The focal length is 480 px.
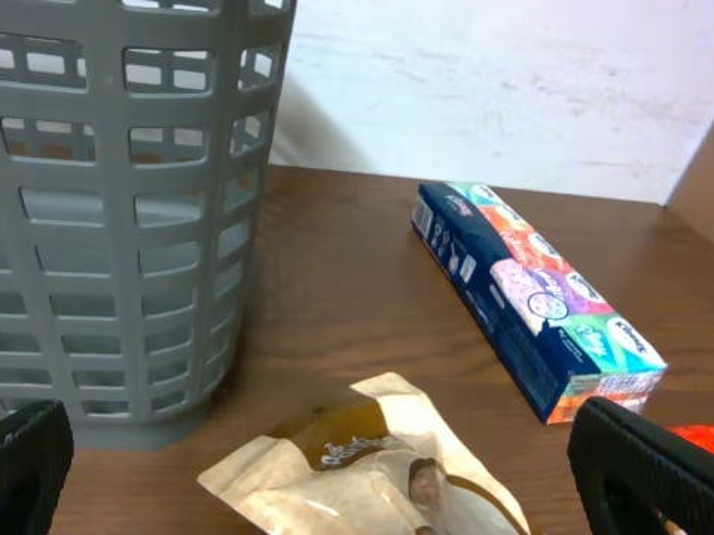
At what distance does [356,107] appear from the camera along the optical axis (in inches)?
23.03

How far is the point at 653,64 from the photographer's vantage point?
59.4 centimetres

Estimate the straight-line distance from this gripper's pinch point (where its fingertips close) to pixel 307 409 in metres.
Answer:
0.206

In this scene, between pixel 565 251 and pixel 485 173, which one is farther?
pixel 485 173

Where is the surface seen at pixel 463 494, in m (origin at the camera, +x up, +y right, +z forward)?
(-0.128, 0.059, 0.276)

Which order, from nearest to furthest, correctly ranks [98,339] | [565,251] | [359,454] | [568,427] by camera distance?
[98,339]
[359,454]
[568,427]
[565,251]

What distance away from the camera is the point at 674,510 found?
68 mm

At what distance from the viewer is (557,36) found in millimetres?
563

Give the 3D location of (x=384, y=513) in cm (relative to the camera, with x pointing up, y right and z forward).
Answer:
(-10.6, 1.1, 20.8)

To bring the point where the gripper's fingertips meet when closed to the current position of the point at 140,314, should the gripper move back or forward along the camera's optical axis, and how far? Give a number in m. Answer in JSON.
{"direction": "forward", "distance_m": 0.087}

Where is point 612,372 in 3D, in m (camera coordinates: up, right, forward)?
(-0.065, 0.157, 0.311)

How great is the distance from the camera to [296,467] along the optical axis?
23.2cm

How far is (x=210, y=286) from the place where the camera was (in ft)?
0.645

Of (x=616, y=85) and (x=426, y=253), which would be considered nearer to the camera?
(x=426, y=253)

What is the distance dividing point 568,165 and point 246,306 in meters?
0.491

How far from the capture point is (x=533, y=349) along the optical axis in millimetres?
339

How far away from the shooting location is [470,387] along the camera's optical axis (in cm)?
34.9

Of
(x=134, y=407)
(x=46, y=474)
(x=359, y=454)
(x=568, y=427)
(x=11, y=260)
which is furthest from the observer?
(x=568, y=427)

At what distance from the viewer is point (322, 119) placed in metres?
0.589

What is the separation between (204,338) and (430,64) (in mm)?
465

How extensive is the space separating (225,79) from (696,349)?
0.457m

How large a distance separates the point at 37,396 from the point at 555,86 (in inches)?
24.04

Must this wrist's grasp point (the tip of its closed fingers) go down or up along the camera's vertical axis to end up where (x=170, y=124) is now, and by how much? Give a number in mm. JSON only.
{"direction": "up", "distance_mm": 77}

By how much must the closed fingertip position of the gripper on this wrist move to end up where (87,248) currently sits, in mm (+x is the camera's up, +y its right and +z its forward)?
(41, -84, 62)

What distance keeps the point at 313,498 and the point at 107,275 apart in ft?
0.423

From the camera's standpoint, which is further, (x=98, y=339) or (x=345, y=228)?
(x=345, y=228)

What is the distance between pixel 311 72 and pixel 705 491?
0.561 m
